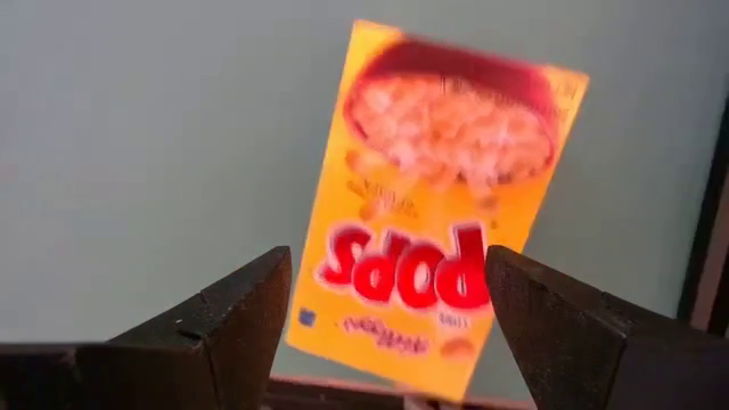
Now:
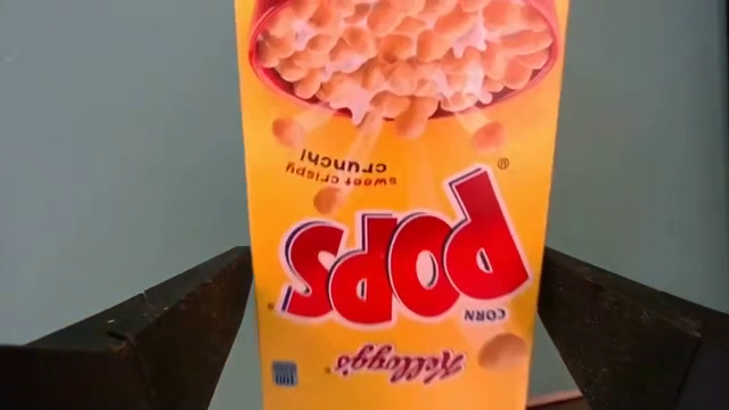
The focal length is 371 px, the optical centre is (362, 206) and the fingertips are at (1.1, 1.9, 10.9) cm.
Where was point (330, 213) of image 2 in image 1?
[367, 222]
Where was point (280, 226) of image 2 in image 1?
[332, 220]
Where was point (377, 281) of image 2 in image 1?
[386, 277]
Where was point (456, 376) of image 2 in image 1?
[421, 354]
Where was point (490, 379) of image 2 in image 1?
[444, 365]
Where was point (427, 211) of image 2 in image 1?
[433, 241]
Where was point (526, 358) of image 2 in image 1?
[473, 361]
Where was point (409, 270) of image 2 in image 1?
[409, 276]
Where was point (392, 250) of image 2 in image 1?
[401, 259]
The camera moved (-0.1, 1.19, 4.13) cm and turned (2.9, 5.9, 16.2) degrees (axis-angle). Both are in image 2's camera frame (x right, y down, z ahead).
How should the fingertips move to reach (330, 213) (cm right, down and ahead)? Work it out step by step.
Same point in image 1: (367, 222)
Lens distortion: small
With the camera's turn undone = (367, 222) rotated by (-2.9, -5.9, -16.2) degrees = (336, 244)
Shift in y = 244 - 213 = 31 px
Pixels from centre = 244 - 206 = 38 px
Depth = (focal length * move down - pixels from centre * move ahead) / shift = (371 * 1.19 - 38 * 4.13) / 31 = (441.49 - 156.94) / 31 = 284.55 / 31 = 9.2 cm
Right of the camera = (x - centre x) * depth / focal length = (330 - 362) * 9.2 / 371 = -0.8 cm
Down from the camera = (y - centre y) * depth / focal length = (213 - 206) * 9.2 / 371 = 0.2 cm
From the fingertips = (right, down, depth) - fingertips = (-0.8, 0.2, 9.2) - (1.1, 1.9, 10.9) = (-1.9, -1.7, -1.7) cm
Would the fingertips close on that exact spot? no
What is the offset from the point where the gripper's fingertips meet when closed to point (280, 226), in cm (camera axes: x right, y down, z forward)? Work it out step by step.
Same point in image 1: (332, 220)
Lens distortion: small
With the camera's turn undone = (332, 220) rotated by (-2.9, -5.9, -16.2) degrees = (301, 252)
Shift in y = 252 - 226 = 26 px
Pixels from centre = 252 - 206 = 46 px
Depth = (focal length * move down - pixels from centre * move ahead) / shift = (371 * 1.19 - 46 * 4.13) / 26 = (441.49 - 189.98) / 26 = 251.51 / 26 = 9.7 cm
Right of the camera = (x - centre x) * depth / focal length = (280 - 362) * 9.7 / 371 = -2.1 cm
Down from the camera = (y - centre y) * depth / focal length = (226 - 206) * 9.7 / 371 = 0.5 cm
From the fingertips = (right, down, depth) - fingertips = (-2.1, 0.5, 9.7) - (1.1, 1.9, 10.9) = (-3.2, -1.4, -1.2) cm
Would the fingertips close on that exact spot? maybe
